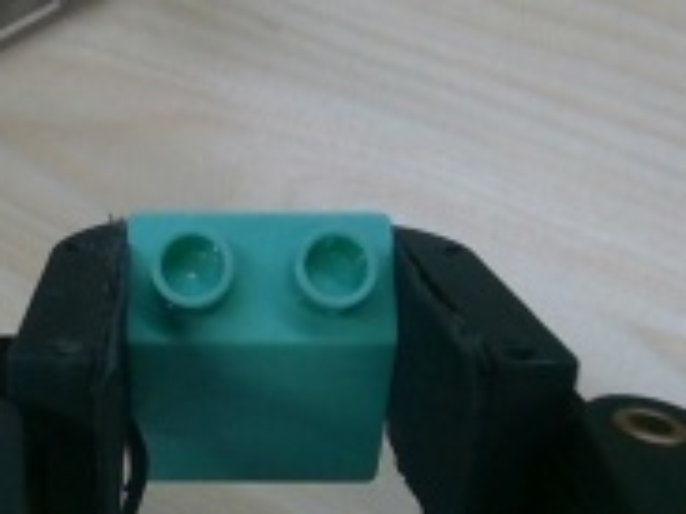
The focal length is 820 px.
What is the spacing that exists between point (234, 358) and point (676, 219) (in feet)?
0.477

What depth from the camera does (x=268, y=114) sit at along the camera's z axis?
20.4 centimetres

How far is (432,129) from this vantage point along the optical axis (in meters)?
0.208

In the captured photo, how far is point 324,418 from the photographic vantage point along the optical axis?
0.099 meters

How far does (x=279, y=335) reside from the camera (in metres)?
0.092

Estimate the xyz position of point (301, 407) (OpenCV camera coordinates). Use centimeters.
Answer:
(-0.5, 1.8, 9.7)

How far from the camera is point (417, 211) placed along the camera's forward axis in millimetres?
199

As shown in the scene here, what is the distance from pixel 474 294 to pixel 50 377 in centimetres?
4.4

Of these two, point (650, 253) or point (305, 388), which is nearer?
point (305, 388)

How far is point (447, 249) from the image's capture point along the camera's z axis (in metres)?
0.100

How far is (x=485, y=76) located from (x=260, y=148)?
0.060m

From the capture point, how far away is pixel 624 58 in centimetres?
22.2

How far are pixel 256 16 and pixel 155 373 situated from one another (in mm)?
145

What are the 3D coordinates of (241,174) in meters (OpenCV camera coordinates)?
(-0.025, -0.020, 0.197)

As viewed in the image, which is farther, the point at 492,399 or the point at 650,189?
the point at 650,189

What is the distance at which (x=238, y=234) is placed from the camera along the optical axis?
0.319 ft

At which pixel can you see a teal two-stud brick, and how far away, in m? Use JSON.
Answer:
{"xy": [253, 350], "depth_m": 0.092}
